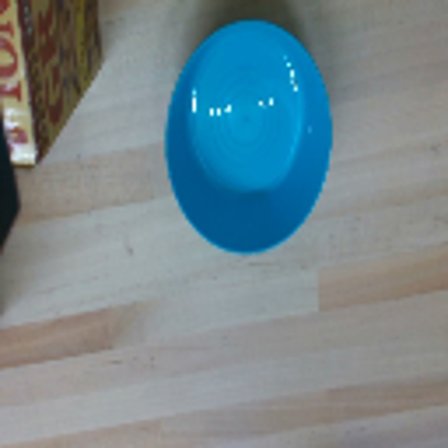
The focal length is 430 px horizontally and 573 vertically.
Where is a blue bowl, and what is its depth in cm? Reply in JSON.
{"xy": [250, 131], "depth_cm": 32.6}
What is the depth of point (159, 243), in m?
0.359
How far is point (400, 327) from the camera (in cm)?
40.2
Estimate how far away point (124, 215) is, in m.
0.350
